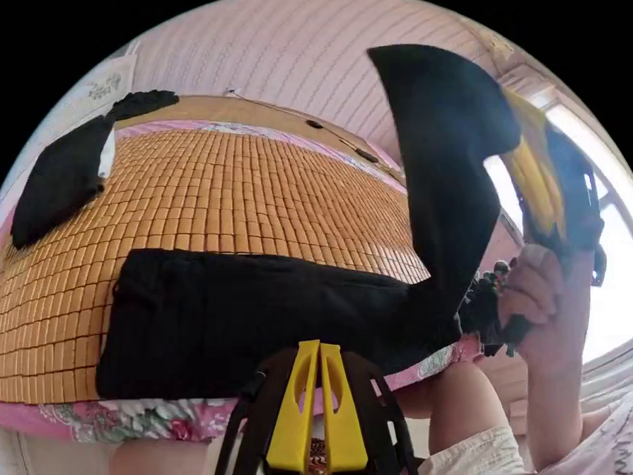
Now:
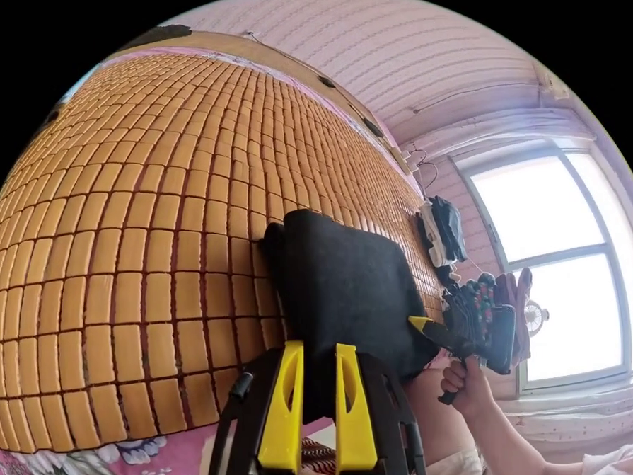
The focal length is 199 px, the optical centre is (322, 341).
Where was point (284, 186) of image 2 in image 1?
[298, 234]
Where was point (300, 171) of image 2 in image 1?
[308, 219]
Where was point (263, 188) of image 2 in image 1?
[283, 239]
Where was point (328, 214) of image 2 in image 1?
[334, 247]
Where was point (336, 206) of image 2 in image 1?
[340, 239]
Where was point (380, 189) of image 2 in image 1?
[381, 213]
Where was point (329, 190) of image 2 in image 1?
[332, 228]
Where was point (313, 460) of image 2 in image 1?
hidden
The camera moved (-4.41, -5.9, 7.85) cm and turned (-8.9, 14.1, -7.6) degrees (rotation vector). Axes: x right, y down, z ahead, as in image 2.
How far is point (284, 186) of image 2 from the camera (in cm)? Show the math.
Match in image 1: (298, 234)
Lens distortion: too large to triangulate
Depth by eye ≈ 21.0 cm
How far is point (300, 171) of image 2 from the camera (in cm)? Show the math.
Match in image 1: (308, 219)
Lens distortion: too large to triangulate
Depth by eye ≈ 24.0 cm
